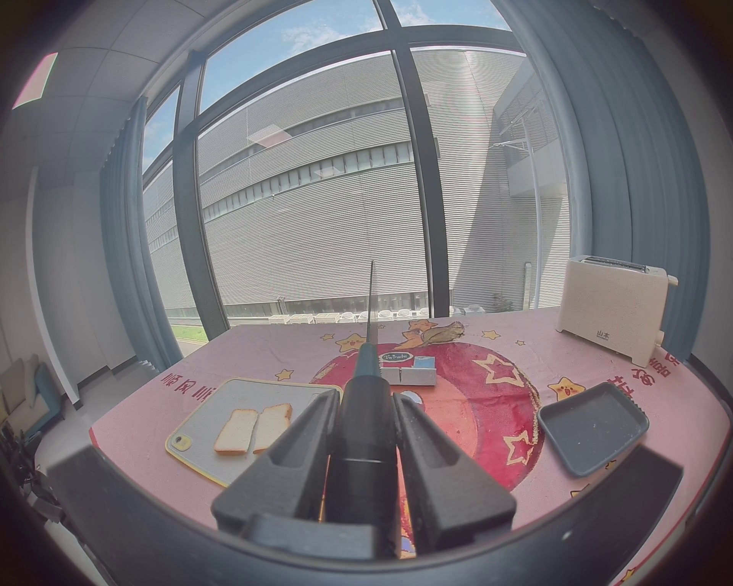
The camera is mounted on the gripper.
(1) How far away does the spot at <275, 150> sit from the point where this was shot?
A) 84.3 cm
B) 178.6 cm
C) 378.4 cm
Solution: A
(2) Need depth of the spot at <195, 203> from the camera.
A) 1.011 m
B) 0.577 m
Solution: A
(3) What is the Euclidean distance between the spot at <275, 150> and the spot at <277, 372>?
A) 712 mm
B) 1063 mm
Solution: B
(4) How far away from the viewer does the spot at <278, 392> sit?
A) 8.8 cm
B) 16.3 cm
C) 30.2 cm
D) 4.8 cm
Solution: C
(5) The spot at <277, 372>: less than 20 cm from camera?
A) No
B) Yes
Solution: A
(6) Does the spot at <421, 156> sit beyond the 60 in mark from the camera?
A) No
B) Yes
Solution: A
